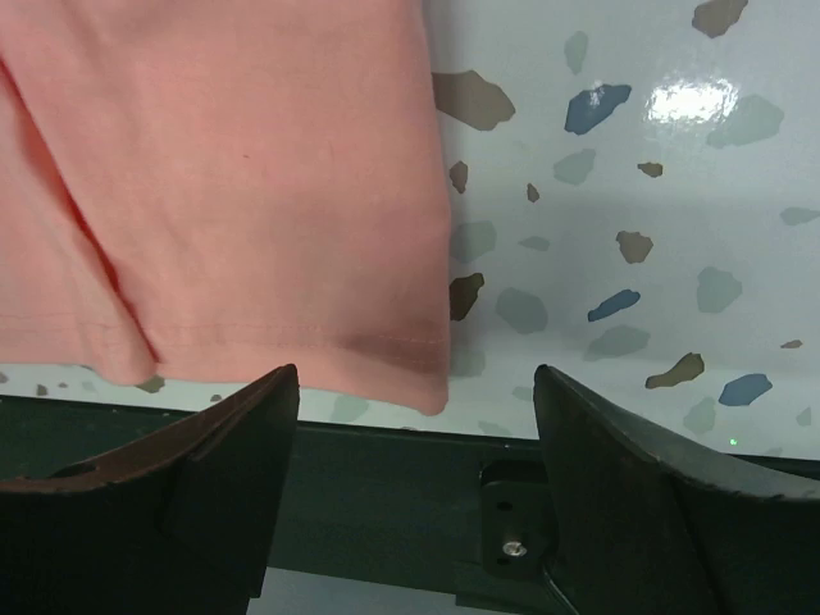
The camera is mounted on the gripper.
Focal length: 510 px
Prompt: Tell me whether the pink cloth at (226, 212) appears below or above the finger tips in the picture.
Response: Above

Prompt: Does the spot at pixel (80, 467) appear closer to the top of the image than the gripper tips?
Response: No

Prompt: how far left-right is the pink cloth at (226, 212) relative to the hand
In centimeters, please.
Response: 5.8 centimeters left

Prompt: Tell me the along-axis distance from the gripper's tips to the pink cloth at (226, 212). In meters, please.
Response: Approximately 0.041 meters

